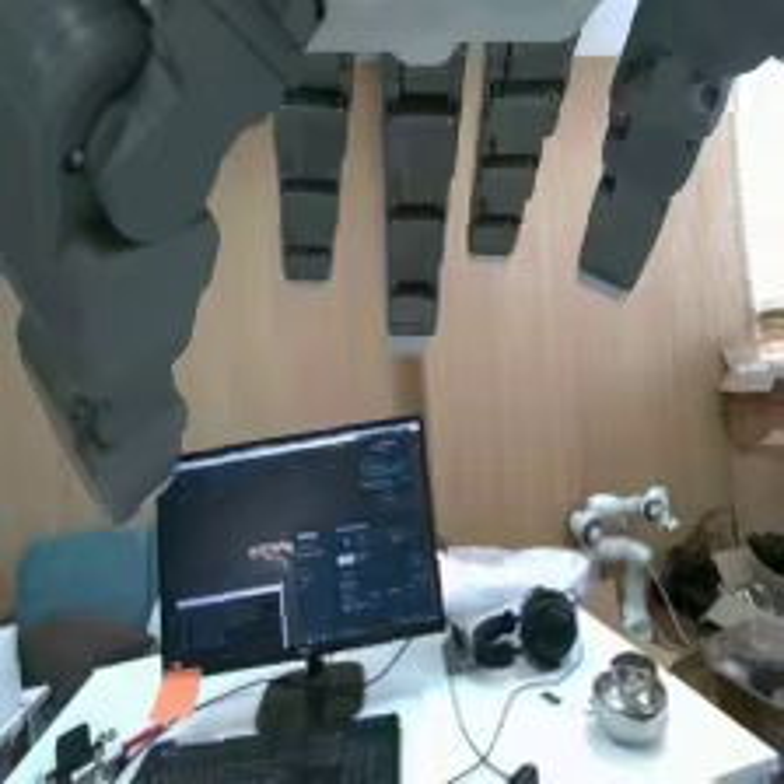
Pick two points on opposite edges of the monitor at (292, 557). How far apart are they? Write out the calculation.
Actual span ≈ 53.3 cm
Edges: (164, 571), (432, 542)
Apparent span = √((432 - 164)² + (571 - 542)²) = 270 px
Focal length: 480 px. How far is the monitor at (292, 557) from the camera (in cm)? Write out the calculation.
Depth = focal length × actual span / apparent span = 480 × 53.3 / 270 = 94.8 cm
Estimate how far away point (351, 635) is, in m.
0.938
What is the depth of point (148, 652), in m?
1.934
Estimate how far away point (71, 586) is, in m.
2.236
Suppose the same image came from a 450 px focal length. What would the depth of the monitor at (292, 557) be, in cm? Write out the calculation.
Depth = focal length × actual span / apparent span = 450 × 53.3 / 270 = 88.8 cm
